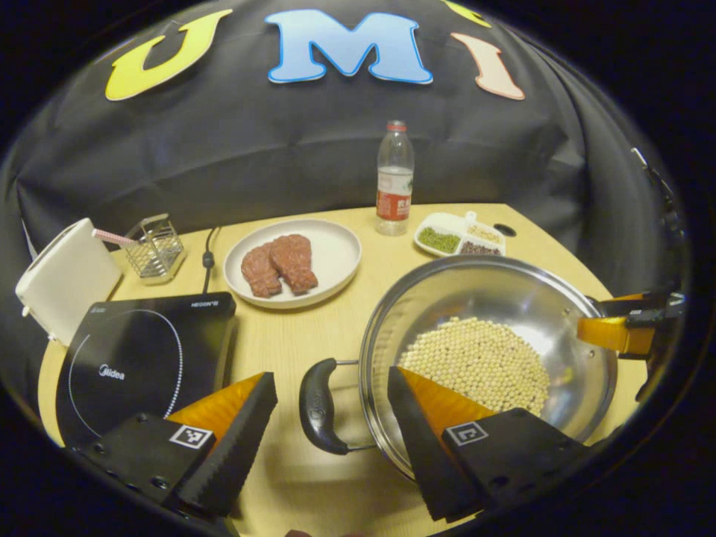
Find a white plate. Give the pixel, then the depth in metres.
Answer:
[334,254], 0.373 metres

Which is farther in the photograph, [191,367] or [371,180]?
[371,180]

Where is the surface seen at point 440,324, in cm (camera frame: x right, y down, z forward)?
(9.3, 7.0, 24.7)

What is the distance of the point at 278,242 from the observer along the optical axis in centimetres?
35.7

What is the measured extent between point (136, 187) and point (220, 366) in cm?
52.7

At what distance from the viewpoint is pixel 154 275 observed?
0.308 m

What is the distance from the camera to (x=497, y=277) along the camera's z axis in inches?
9.51

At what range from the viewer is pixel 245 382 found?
117 mm

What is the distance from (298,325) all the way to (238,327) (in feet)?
0.258

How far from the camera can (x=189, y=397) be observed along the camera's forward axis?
0.132 m

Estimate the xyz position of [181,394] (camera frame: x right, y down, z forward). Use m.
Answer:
(-0.145, 0.124, 0.133)

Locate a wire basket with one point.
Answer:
[155, 246]

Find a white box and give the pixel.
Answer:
(66, 275)

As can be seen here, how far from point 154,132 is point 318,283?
50.5cm

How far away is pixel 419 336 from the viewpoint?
9.26 inches

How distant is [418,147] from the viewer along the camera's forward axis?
1.470 ft

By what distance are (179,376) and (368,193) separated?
0.510 m

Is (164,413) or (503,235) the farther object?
(503,235)

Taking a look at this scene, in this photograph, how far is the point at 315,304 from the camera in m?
0.299

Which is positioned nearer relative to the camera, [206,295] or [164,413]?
[164,413]

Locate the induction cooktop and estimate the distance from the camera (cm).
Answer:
(148, 358), 15.3 cm
